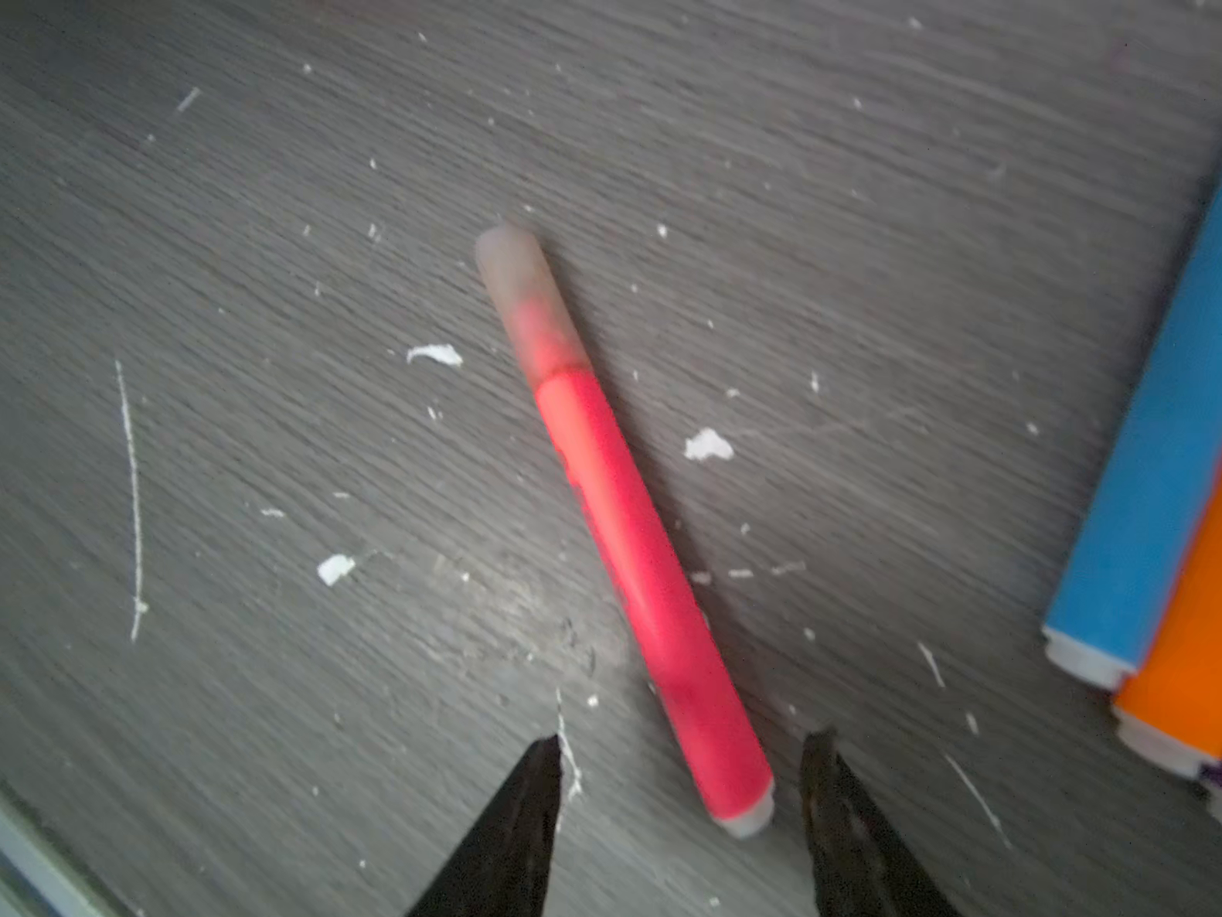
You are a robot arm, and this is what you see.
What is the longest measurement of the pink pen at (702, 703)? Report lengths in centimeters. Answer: 14 cm, roughly.
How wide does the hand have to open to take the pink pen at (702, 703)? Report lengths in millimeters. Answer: Best guess: 14 mm.
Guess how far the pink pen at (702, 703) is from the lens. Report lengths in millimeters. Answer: The depth is 107 mm.
